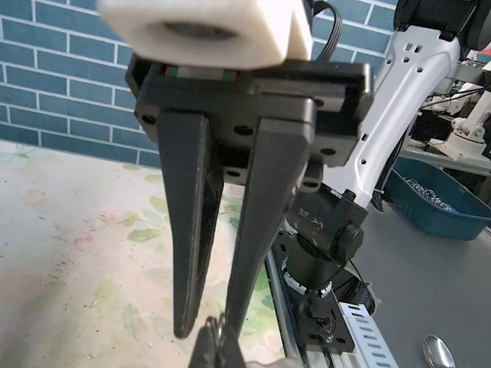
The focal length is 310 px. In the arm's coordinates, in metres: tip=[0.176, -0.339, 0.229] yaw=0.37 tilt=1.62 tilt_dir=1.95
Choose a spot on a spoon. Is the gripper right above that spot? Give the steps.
Spoon: pixel (439, 356)
Spot straight below the gripper: below the image
Gap right in the image ≈ 0.318 m
Gap up in the image ≈ 0.179 m
Image right, in the arm's axes = (cos(yaw), sin(yaw)) = (cos(0.37), sin(0.37)) = (0.932, 0.362)
Image up, in the arm's axes = (-sin(yaw), cos(yaw)) = (-0.362, 0.932)
Move = gap right × image right + gap up × image up = 0.318 × (0.932, 0.362) + 0.179 × (-0.362, 0.932) = (0.232, 0.282) m
New position = tip + move = (0.176, -0.339) + (0.232, 0.282) = (0.408, -0.057) m
Distance to move = √(0.232² + 0.282²) = 0.365 m
Lined up (within 0.02 m)? 0.365 ≥ 0.02, so no
